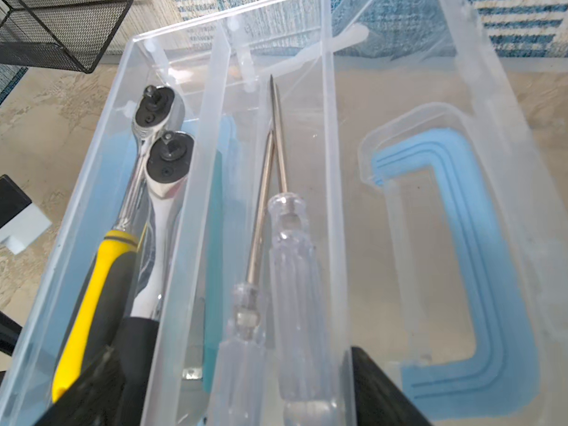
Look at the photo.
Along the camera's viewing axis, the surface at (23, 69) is 23.4 inches out.
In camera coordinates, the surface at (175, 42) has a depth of 7.1 inches.
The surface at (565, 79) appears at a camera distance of 11.6 inches.
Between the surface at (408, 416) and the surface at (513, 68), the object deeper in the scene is the surface at (513, 68).
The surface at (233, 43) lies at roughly 7.0 inches from the camera.
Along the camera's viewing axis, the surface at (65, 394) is 2.7 inches out.
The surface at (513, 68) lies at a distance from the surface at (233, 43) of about 11.0 inches.
